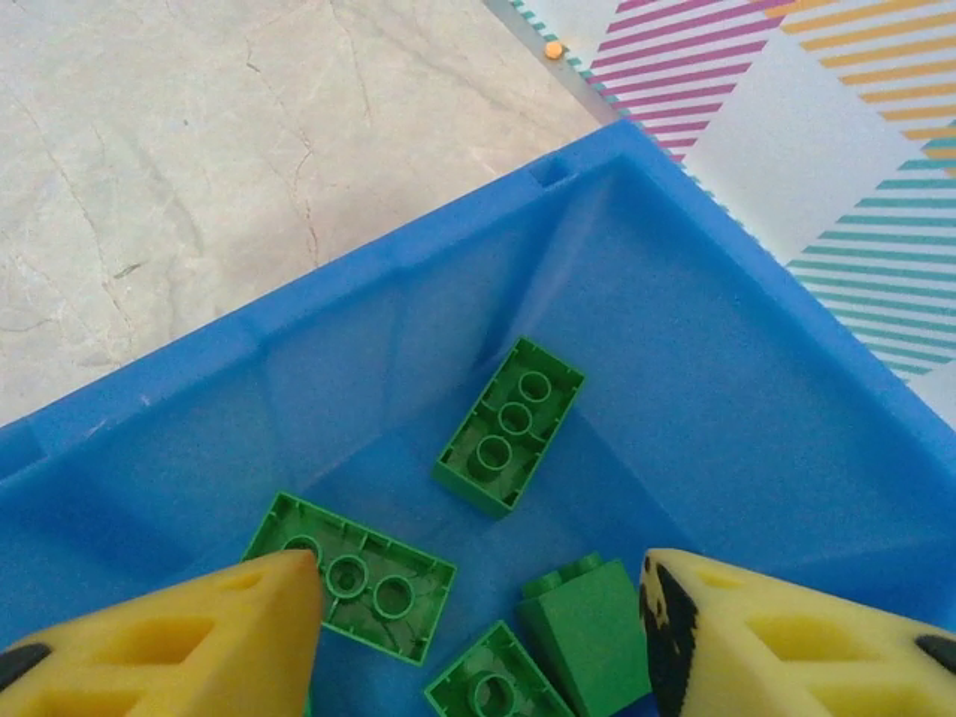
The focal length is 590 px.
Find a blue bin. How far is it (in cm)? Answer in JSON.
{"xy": [735, 432], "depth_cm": 18.4}
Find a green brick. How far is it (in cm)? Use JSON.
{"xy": [493, 680], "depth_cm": 17.9}
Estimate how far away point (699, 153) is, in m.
0.344
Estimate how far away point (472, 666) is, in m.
0.183
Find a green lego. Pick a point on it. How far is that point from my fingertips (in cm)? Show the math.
Where the fingertips would meet: at (480, 581), depth ≈ 9.3 cm
Green lego: at (486, 466), depth ≈ 20.7 cm
Forward = object depth − fingertip depth = 20.7 − 9.3 = 11.4 cm
Right of the fingertips ≈ 0.4 cm
Down from the fingertips ≈ 0.2 cm
Total distance = √(forward² + right² + down²) = √(11.4² + 0.4² + 0.2²) = 11.4 cm
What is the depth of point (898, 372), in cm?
30.9
